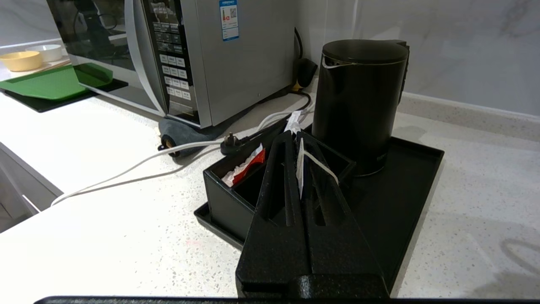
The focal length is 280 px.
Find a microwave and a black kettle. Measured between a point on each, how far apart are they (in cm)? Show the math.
Microwave: pixel (219, 59), depth ≈ 49.1 cm
Black kettle: pixel (359, 105), depth ≈ 37.6 cm
Gap in the image plane ≈ 23.6 cm
Depth gap = 49.1 - 37.6 = 11.5 cm
Straight-line distance = √(gap in the image plane² + depth gap²) = √(23.6² + 11.5²) = 26.3 cm
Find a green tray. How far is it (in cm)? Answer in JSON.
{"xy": [50, 82], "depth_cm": 78.8}
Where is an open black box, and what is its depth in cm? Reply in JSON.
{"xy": [236, 182], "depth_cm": 30.6}
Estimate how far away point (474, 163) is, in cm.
46.3
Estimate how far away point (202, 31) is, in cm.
44.2
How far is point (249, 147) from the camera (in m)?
0.343
